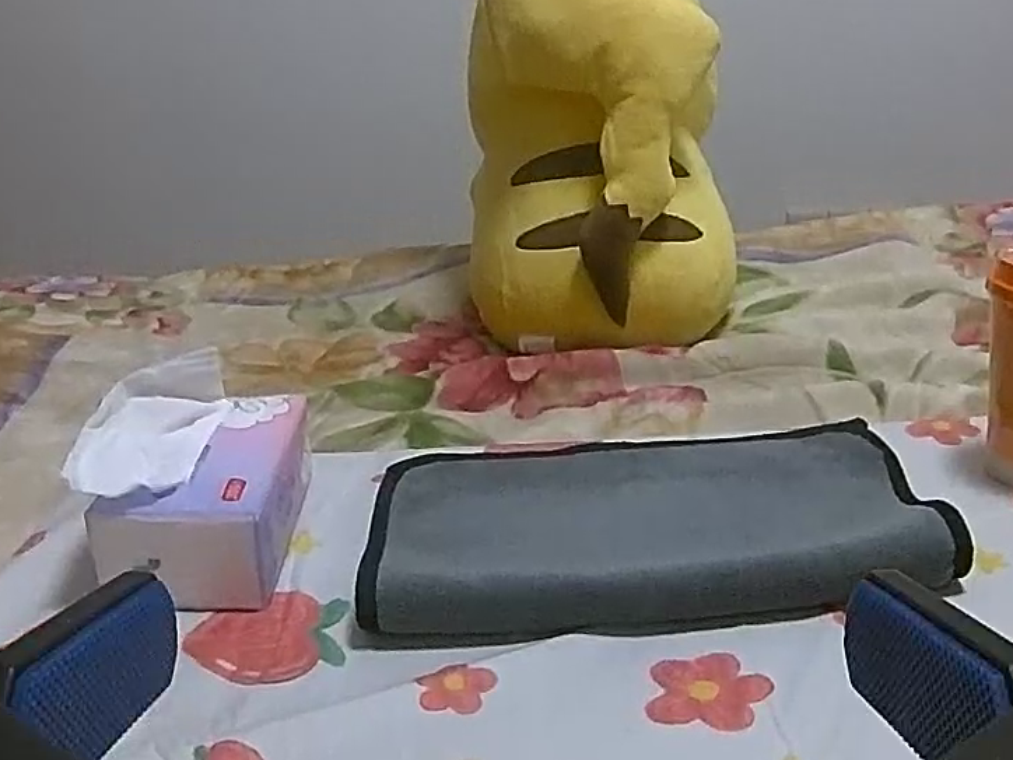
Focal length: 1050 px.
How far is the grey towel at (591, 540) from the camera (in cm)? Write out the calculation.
Physical size ≈ 30.8 cm
Edges: (361, 558), (961, 512)
Apparent size = √((961 - 361)² + (558 - 512)²) = 602 px
Depth = focal length × physical size / apparent size = 1050 × 30.8 / 602 = 53.7 cm
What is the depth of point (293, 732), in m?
0.414
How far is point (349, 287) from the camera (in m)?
1.112
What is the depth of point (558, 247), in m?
0.871
